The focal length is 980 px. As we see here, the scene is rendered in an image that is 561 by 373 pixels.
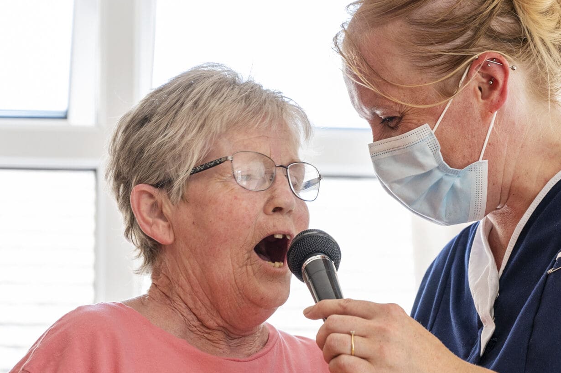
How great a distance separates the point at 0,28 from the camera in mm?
2985

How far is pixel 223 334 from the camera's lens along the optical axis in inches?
61.7

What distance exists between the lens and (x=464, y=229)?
1.64 metres

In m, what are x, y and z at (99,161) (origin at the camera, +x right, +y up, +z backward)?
(-0.50, 0.07, -2.75)

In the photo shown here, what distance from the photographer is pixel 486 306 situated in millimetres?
1382

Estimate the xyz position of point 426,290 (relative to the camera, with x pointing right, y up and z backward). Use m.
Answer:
(0.25, -0.18, -1.65)

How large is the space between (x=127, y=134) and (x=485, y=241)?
618mm

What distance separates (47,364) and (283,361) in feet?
1.39

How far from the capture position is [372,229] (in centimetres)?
283

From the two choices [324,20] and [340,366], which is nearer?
[340,366]

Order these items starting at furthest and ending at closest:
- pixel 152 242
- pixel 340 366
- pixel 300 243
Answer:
pixel 152 242 → pixel 300 243 → pixel 340 366

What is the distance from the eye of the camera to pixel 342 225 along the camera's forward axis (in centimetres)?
283

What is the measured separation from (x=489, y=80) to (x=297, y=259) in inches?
14.5

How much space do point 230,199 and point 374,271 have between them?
4.34 feet

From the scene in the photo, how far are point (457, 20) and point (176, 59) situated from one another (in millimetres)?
1685

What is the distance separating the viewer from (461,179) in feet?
4.58

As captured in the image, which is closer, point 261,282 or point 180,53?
point 261,282

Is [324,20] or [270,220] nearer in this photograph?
[270,220]

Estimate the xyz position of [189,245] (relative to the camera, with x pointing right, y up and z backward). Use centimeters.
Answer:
(-14, -9, -156)

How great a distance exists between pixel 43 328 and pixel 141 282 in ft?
1.11

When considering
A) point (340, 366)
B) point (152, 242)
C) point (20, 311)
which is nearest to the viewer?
point (340, 366)

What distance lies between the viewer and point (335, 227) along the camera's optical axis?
2832 millimetres

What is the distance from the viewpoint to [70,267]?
2.77 metres
